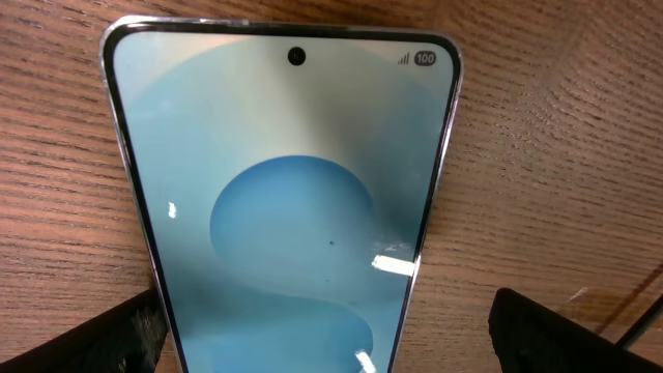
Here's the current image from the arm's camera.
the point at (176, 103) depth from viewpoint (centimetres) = 6.8
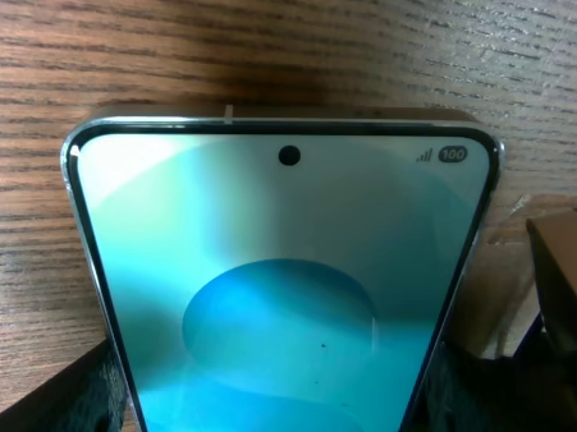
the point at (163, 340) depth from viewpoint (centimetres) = 8.5
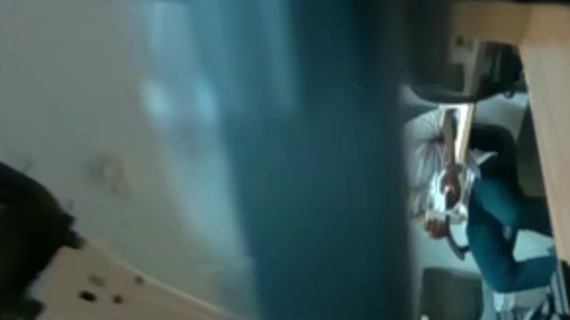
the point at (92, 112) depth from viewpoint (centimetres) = 410.1
